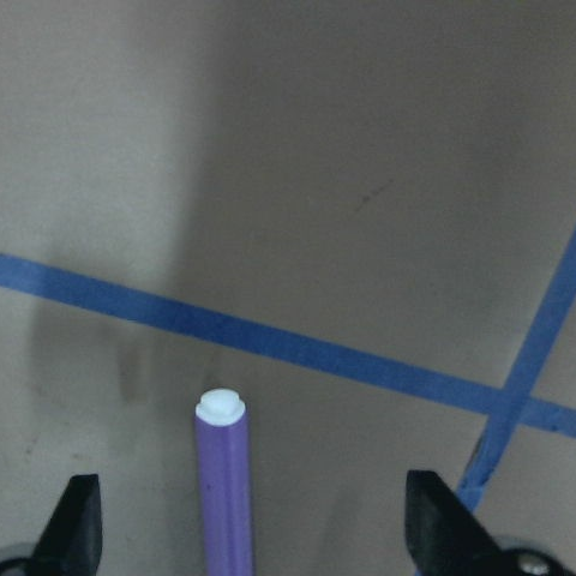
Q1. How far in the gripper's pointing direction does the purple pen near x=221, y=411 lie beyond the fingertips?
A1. About 11 mm along the axis.

